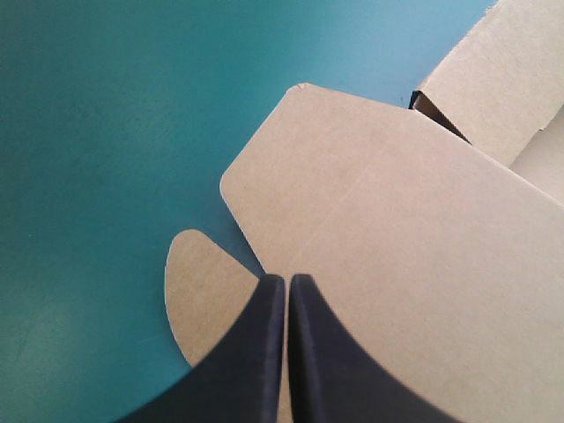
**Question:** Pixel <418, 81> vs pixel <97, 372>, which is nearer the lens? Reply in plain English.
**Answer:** That would be pixel <97, 372>.

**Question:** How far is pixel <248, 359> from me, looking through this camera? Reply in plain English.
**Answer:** Estimated at 7.8 cm.

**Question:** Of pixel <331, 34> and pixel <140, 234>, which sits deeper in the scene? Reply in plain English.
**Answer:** The more distant is pixel <331, 34>.

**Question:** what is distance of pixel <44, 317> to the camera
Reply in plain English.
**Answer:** 39.8 cm from the camera.

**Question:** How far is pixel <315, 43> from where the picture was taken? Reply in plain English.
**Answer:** I'd estimate 50.5 cm.

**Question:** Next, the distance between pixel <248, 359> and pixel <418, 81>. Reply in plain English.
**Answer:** About 45.0 cm, straight-line.

